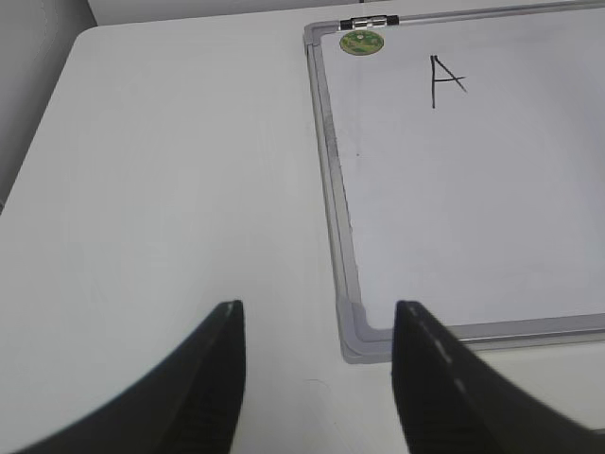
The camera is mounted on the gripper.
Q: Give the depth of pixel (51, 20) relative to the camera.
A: 65.1 centimetres
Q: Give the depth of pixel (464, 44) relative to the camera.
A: 57.6 centimetres
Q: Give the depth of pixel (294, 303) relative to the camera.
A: 37.7 centimetres
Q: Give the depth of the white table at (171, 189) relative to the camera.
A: 45.9 centimetres
